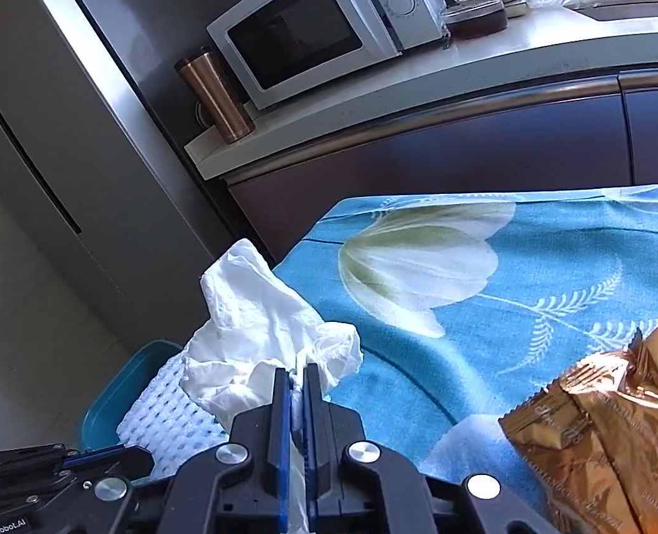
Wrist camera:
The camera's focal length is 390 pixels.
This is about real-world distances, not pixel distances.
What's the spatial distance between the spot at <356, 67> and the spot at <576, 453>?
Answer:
around 71.8 cm
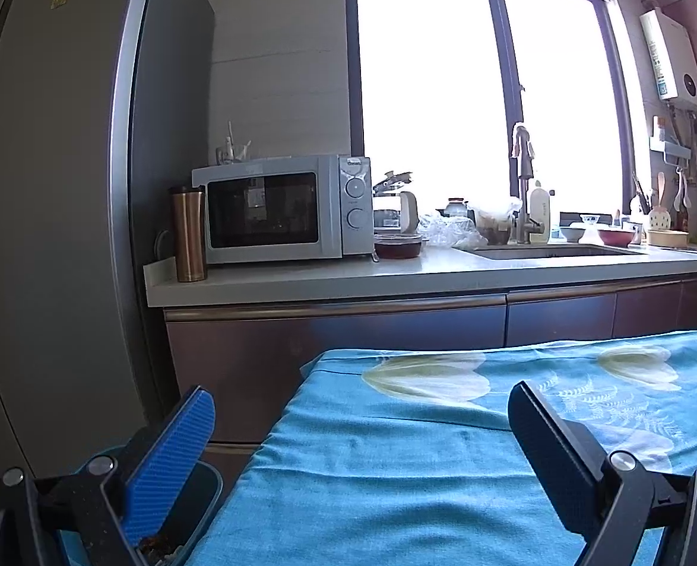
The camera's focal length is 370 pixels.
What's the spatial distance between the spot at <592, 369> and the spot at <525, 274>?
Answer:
around 35.8 cm
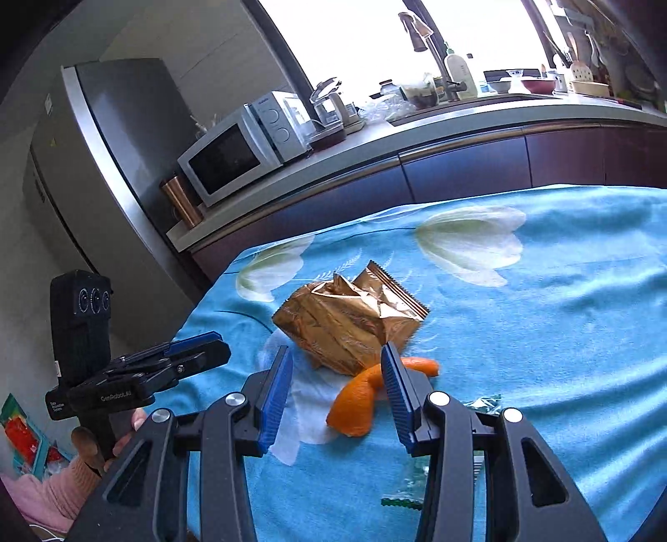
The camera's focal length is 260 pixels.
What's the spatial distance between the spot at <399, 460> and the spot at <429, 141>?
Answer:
around 59.8 cm
